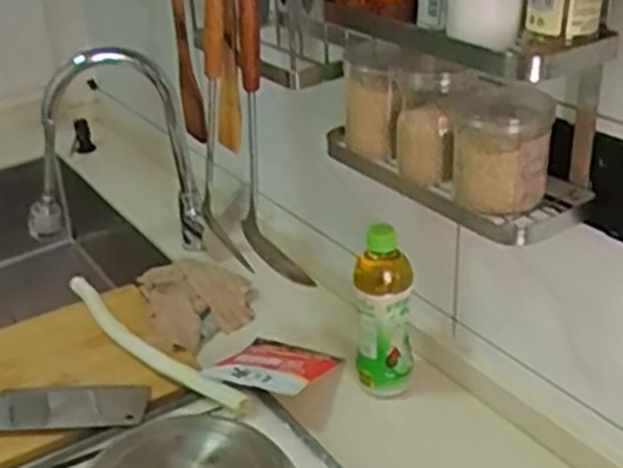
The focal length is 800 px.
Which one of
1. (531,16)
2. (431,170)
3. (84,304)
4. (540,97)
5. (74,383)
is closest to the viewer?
(531,16)

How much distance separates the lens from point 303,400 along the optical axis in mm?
914

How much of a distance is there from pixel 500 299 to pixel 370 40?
0.316m

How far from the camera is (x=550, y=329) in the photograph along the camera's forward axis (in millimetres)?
844

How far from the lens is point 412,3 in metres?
0.725

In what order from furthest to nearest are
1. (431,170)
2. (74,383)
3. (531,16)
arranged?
1. (74,383)
2. (431,170)
3. (531,16)

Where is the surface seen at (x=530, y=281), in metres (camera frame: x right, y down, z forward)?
(0.228, 0.050, 0.850)

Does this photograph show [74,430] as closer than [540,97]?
No

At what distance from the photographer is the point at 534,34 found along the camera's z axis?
0.623m

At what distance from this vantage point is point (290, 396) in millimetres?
912

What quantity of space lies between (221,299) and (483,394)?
36.7 cm

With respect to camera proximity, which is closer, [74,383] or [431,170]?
[431,170]

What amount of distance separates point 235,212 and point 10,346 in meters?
0.361

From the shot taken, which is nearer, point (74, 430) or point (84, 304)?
point (74, 430)

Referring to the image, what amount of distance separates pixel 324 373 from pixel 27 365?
383 mm

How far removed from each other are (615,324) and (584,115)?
0.672 ft

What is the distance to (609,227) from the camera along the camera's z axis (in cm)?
69.7

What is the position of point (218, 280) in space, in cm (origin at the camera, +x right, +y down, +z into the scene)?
(-13.0, 6.5, 112.2)

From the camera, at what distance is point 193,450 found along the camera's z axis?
69.4 cm

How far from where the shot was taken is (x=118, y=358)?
102.4 cm

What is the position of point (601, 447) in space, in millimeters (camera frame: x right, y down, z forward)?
(300, 221, 848)

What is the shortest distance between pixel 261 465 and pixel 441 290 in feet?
1.138

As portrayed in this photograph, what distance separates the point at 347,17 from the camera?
75.4 cm
